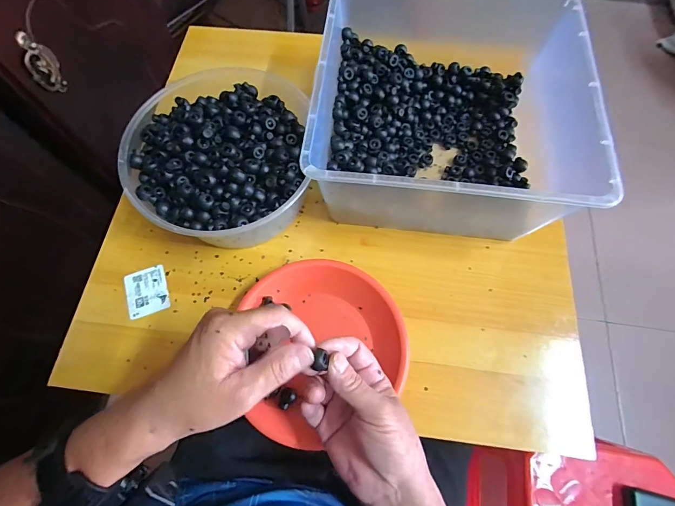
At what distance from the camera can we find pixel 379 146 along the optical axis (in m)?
0.477

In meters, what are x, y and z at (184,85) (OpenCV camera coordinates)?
(-0.192, -0.209, 0.439)

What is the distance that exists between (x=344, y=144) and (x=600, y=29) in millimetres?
1430

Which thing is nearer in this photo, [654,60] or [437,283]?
[437,283]

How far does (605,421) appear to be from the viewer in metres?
0.839

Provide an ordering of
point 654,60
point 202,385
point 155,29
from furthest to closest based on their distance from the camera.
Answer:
point 654,60
point 155,29
point 202,385

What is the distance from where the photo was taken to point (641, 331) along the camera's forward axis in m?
1.148

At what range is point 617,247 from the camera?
4.230 ft

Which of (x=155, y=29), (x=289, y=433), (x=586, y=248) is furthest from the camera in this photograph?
(x=586, y=248)

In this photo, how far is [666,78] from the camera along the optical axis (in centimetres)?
116.3

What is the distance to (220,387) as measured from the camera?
25.6 cm

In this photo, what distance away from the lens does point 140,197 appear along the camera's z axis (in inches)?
14.97

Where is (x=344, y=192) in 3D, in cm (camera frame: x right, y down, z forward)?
(0.8, -7.0, 41.3)

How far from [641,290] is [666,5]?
3.016 ft

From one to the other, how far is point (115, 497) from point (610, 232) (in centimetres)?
157.9

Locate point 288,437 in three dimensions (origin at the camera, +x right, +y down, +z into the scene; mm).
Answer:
(-50, 185, 363)

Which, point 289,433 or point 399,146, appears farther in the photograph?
point 399,146

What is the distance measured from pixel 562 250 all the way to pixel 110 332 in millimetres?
567

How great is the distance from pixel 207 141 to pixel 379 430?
34.5 centimetres

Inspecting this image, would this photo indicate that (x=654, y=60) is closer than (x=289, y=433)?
No

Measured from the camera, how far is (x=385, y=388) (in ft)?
1.054

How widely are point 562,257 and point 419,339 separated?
21.1cm

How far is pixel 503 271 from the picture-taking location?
0.457m
